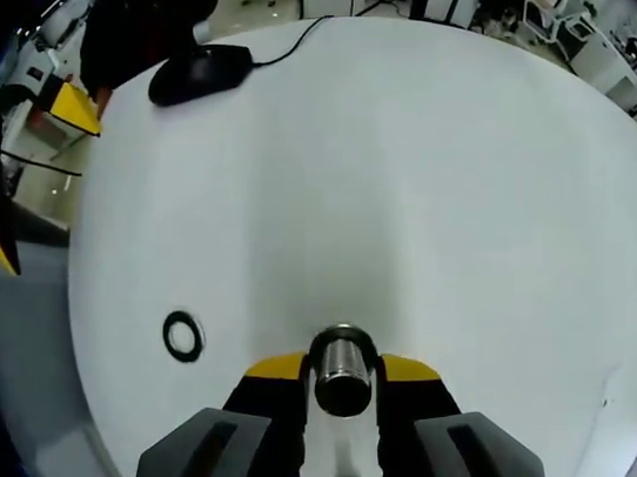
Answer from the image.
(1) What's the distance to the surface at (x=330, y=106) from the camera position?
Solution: 164 millimetres
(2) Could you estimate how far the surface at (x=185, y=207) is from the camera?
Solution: 157 millimetres
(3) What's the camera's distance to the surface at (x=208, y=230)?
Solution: 152 millimetres
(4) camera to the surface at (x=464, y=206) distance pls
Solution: 142 millimetres
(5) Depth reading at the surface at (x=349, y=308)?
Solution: 136 millimetres
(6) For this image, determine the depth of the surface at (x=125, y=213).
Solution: 163 millimetres
